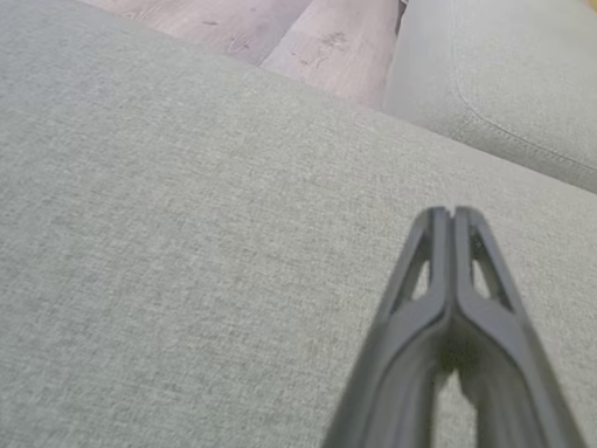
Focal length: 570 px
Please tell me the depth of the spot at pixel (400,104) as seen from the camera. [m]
Approximately 0.761 m.

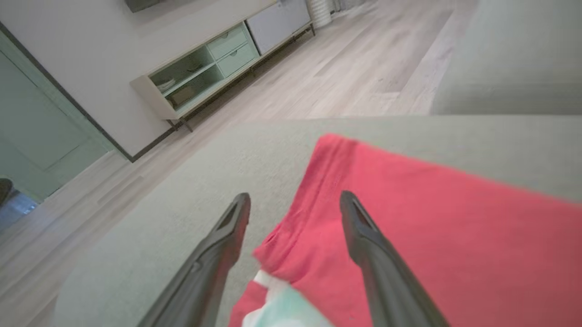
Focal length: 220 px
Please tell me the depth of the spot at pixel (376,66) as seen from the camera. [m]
Approximately 1.333 m.

